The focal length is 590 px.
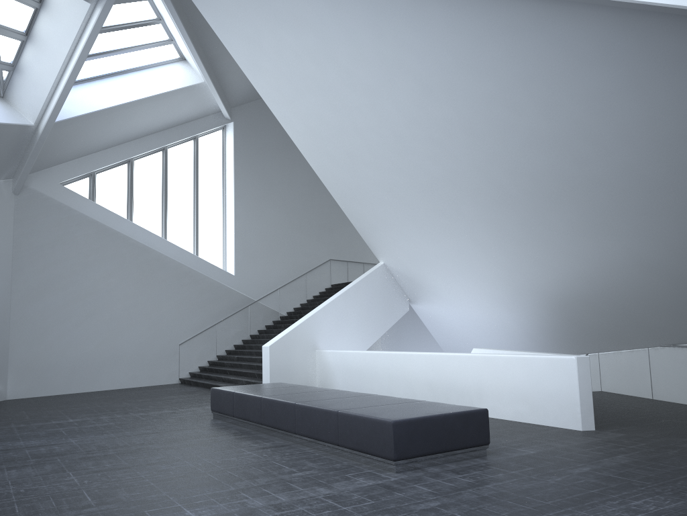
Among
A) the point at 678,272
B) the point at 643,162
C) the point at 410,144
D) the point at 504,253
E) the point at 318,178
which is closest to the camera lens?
the point at 643,162

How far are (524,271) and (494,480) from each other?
7.83 metres

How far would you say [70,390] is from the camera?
17.1 metres

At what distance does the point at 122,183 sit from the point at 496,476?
16721mm

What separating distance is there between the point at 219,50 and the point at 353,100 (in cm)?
821

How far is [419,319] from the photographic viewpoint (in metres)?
25.6

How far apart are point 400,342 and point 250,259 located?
27.1ft

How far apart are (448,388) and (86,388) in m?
11.4

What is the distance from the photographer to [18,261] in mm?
16413

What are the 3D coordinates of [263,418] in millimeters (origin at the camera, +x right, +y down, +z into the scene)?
(-1259, 2523, 9342)

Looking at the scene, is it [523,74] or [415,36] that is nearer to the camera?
[523,74]

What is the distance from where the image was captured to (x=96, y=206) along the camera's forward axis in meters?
18.2

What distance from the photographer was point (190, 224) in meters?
21.5

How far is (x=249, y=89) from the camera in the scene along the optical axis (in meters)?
22.4

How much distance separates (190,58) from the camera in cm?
1841

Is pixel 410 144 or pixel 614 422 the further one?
pixel 410 144

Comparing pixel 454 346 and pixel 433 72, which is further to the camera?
pixel 454 346

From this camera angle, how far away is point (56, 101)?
14557 millimetres

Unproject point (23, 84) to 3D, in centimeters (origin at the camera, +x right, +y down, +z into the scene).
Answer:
(-787, -427, 1464)

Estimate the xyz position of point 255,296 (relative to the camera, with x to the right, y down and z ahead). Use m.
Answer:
(-3.34, 1.46, 22.55)

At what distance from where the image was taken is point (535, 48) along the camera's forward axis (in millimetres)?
7986

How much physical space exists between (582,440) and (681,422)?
94.0 inches

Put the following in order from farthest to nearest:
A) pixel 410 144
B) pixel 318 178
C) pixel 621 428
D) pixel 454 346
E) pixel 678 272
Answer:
pixel 318 178 > pixel 454 346 > pixel 410 144 > pixel 678 272 > pixel 621 428
